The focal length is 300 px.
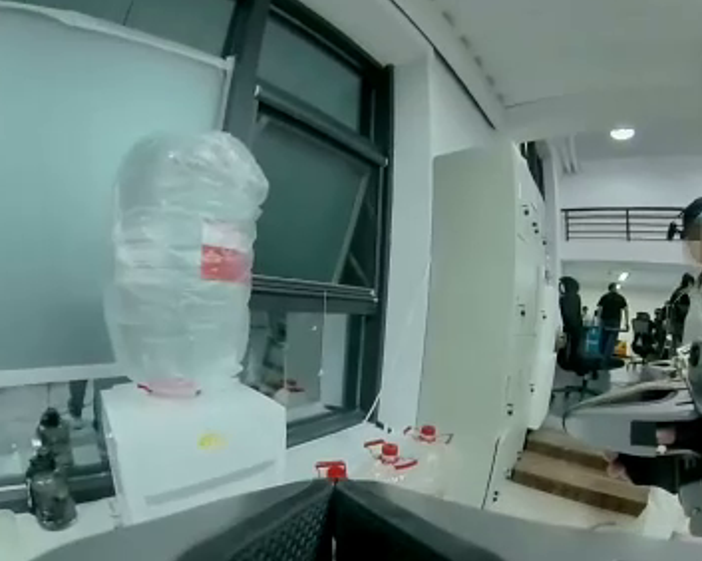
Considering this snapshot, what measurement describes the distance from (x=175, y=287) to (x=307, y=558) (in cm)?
43.6

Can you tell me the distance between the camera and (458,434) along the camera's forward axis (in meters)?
1.28

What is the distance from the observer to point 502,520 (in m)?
0.06

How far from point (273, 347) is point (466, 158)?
1.35 m

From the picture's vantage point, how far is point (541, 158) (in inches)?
231.73

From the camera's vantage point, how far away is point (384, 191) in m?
1.71

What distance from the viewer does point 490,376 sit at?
123.6cm

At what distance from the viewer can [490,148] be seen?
4.453 feet

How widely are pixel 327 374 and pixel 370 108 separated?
170.5 centimetres

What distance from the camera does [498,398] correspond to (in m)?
1.20

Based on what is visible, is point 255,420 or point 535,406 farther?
point 535,406

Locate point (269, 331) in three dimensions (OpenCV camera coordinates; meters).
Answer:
(-0.406, 0.249, 1.446)

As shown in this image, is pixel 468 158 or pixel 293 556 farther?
pixel 468 158

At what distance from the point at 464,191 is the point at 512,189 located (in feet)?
0.76

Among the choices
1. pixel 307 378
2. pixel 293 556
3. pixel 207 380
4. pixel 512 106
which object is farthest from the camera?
pixel 512 106

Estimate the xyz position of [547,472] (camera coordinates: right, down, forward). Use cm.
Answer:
(129.4, 117.5, 151.2)

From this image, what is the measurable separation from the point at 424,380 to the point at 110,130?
5.514ft

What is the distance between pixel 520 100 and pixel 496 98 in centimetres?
22.6

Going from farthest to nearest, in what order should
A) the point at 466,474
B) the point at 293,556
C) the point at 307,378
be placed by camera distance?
1. the point at 307,378
2. the point at 466,474
3. the point at 293,556

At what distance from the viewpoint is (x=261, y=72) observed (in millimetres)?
1270

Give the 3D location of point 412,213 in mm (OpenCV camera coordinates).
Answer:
(328, -358, 1604)

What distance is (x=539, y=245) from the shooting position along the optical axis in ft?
5.29
